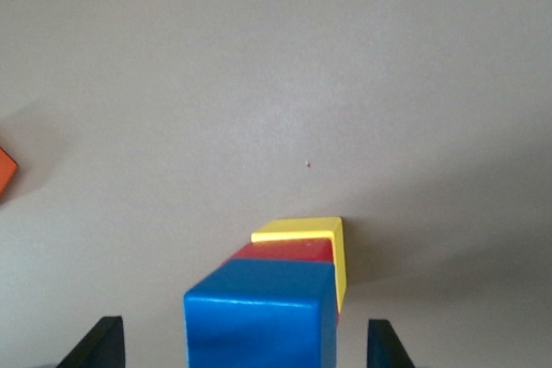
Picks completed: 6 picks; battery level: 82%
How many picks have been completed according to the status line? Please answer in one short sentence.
6 picks have been completed.
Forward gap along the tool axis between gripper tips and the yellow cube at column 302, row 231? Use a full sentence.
The remaining forward travel before the fingers are even with the yellow cube at column 302, row 231 is 3.5 inches.
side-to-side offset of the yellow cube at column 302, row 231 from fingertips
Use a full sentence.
For the fingers to line up with the yellow cube at column 302, row 231, the hand should shift 1.0 inches to the right.
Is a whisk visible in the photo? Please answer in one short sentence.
No, there is no whisk visible in the photo.
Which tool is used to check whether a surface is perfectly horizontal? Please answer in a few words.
A spirit level
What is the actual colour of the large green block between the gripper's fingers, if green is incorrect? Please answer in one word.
Blue
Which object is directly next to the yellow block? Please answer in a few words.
The red block
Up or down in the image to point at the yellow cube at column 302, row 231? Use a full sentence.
To face the yellow cube at column 302, row 231 head-on, the arm should shift in its camera frame up.
